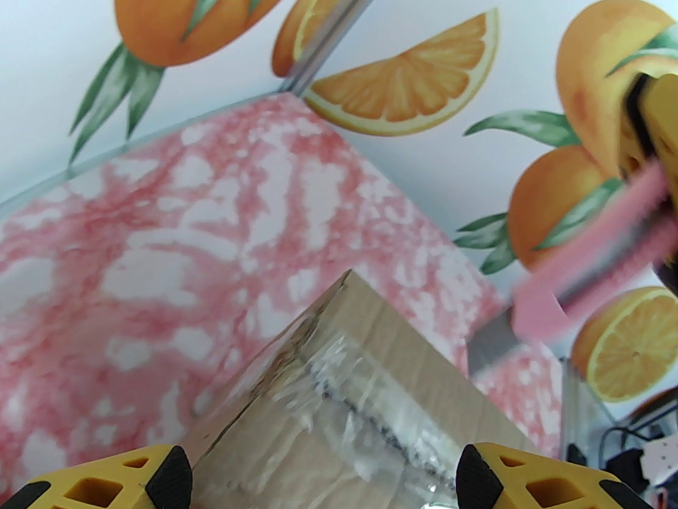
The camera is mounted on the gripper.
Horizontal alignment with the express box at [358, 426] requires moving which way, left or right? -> Right!
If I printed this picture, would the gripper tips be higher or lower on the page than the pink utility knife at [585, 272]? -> The gripper tips are lower in the picture.
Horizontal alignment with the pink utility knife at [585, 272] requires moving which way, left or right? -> Right!
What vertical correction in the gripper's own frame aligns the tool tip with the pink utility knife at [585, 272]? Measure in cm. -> Shift 3.4 cm up.
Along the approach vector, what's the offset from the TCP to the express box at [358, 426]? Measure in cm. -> About 4.2 cm, forward only.
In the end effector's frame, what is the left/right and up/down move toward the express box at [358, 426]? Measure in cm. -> It's 2.0 cm right and 3.9 cm down.
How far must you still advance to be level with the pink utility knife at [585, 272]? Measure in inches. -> 1.0 in more.
